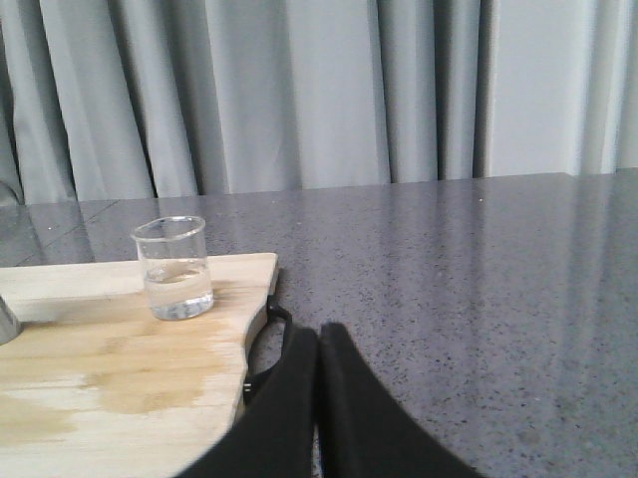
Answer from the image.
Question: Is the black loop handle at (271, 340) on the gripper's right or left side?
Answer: left

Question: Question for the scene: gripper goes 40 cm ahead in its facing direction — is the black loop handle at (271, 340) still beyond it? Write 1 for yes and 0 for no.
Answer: 0

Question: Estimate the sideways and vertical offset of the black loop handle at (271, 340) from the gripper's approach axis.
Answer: 3.3 cm left, 11.7 cm down

